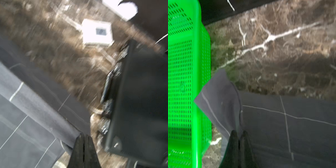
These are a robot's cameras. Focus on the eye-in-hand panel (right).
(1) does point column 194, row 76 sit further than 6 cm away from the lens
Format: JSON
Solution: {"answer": true}
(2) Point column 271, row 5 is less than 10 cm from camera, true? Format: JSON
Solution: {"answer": false}
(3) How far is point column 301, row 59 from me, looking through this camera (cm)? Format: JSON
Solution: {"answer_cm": 21.7}
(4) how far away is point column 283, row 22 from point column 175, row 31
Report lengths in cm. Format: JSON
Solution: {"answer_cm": 30.6}
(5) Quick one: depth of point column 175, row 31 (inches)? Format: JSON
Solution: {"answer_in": 10.1}
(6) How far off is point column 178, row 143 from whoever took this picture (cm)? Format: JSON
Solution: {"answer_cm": 25.2}
